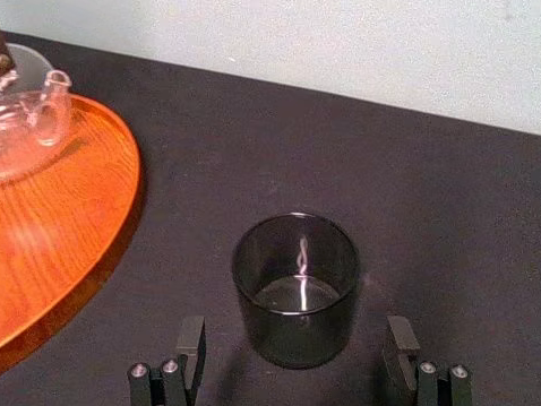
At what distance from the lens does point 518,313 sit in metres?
0.258

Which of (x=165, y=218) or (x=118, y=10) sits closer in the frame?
(x=165, y=218)

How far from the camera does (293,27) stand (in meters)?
0.424

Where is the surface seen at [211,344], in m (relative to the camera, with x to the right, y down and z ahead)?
(-0.034, 0.082, 0.259)

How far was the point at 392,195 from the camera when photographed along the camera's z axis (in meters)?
0.336

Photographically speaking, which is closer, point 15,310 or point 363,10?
point 15,310

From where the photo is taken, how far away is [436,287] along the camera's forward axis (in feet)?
0.902

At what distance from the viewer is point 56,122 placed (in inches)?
14.00

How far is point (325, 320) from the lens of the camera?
0.208 meters

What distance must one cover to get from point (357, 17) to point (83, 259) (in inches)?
11.88

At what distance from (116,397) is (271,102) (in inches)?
11.67

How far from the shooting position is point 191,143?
0.399 meters

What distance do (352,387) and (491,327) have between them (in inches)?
3.54

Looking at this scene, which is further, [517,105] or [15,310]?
[517,105]

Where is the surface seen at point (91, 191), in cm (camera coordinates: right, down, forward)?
(-14.3, -0.9, 35.8)

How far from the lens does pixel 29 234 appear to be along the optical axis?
1.080ft

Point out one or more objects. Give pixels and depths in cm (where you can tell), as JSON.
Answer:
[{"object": "tray", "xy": [23, 259], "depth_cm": 31.2}, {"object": "glass", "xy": [294, 285]}]

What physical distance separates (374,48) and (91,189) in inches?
10.86
